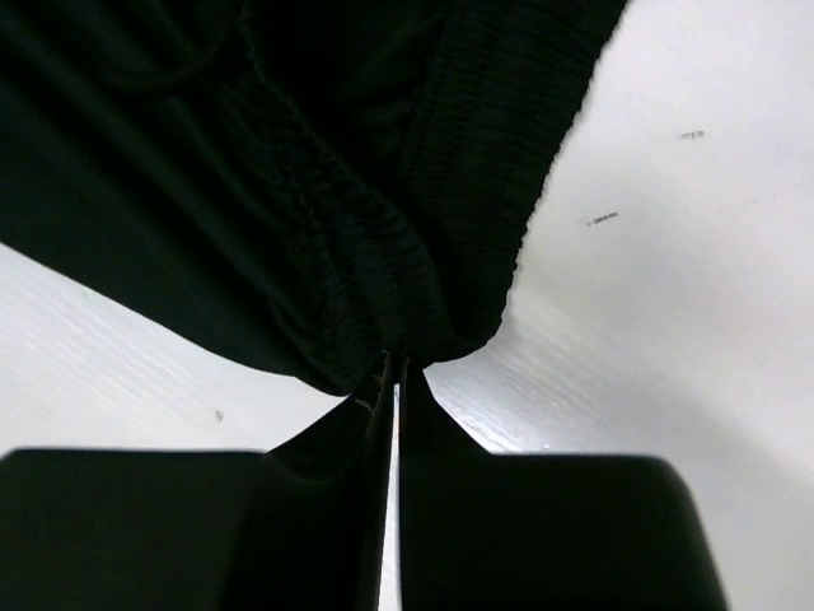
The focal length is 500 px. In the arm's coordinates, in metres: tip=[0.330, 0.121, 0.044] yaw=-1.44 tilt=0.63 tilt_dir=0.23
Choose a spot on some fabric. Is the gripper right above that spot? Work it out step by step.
Fabric: pixel (300, 183)
Going straight down, the gripper lands at: (405, 344)
Offset right in the picture ≈ -0.034 m
Offset up in the picture ≈ 0.053 m
Picture right, in the arm's axes = (cos(yaw), sin(yaw)) = (cos(-1.44), sin(-1.44)) = (0.130, -0.991)
Picture up, in the arm's axes = (-sin(yaw), cos(yaw)) = (0.991, 0.130)
Move = offset right × picture right + offset up × picture up = -0.034 × (0.130, -0.991) + 0.053 × (0.991, 0.130) = (0.048, 0.041) m
Goal = tip + move = (0.330, 0.121) + (0.048, 0.041) = (0.378, 0.162) m
Distance to move = √(0.048² + 0.041²) = 0.063 m
Lined up (within 0.02 m)? 0.063 ≥ 0.02, so no
